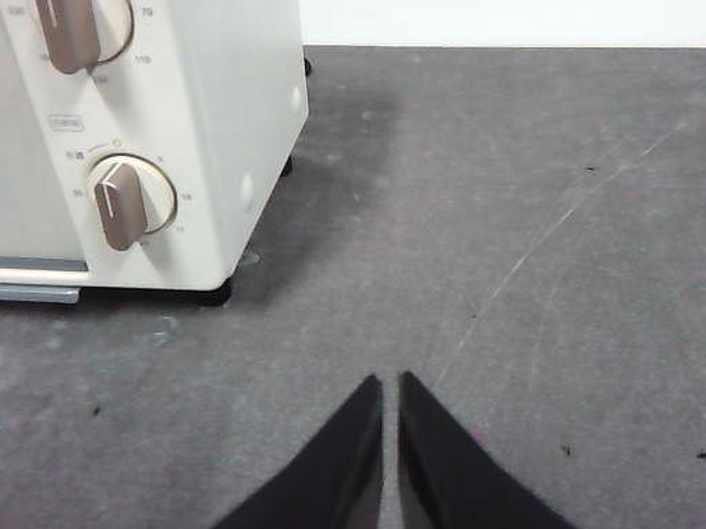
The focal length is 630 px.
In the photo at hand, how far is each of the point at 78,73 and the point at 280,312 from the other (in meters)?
0.143

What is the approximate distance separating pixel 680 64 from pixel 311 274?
47.6 cm

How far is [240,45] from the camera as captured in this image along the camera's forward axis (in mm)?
292

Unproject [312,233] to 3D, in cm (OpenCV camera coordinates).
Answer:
(-2.4, -1.9, 38.2)

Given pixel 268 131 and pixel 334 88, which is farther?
pixel 334 88

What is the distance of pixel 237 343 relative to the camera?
305mm

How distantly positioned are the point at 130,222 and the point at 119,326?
0.267ft

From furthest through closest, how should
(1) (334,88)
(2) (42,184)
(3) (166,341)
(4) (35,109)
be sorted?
(1) (334,88)
(3) (166,341)
(2) (42,184)
(4) (35,109)

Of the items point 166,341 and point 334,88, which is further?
point 334,88

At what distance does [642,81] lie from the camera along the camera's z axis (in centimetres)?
56.9

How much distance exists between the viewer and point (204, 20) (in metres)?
0.249

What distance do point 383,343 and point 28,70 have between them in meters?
0.185

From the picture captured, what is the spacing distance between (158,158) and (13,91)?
0.193ft

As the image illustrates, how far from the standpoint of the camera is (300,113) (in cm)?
41.9

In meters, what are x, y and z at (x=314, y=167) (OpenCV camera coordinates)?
(-0.028, -0.070, 0.451)

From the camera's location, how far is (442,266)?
13.69 inches

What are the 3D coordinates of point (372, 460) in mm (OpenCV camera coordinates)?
(3, 30, 98)

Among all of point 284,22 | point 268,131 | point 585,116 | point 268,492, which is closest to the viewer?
point 268,492

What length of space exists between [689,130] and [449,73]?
228 mm

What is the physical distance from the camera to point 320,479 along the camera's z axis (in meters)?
0.082

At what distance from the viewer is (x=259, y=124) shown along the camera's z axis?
32.9 cm

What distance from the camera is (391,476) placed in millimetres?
239

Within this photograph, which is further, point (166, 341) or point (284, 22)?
point (284, 22)
